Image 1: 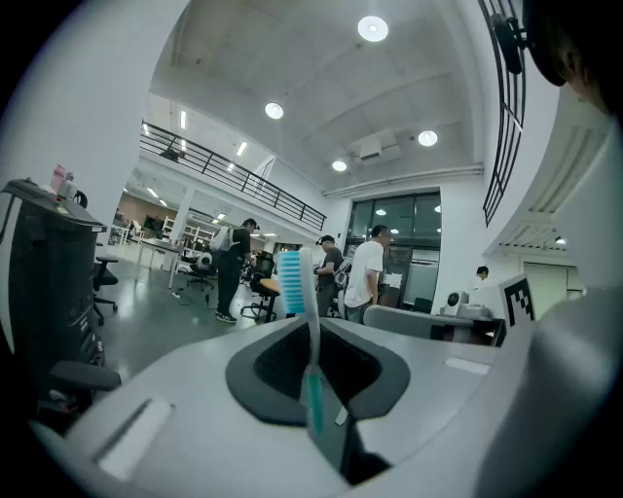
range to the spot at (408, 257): 4.36 metres
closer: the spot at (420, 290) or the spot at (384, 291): the spot at (420, 290)
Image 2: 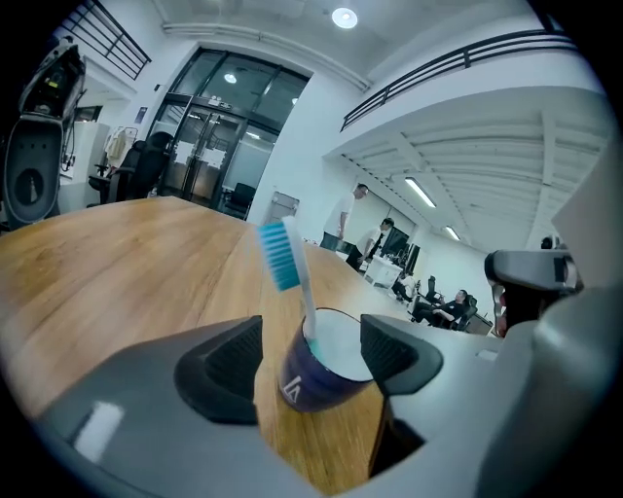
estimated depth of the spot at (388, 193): 4.32 metres
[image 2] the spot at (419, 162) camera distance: 1.99 metres
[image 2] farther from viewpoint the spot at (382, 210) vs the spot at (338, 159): the spot at (382, 210)
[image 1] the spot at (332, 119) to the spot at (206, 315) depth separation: 2.19 metres
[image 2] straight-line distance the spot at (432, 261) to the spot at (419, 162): 5.00 metres
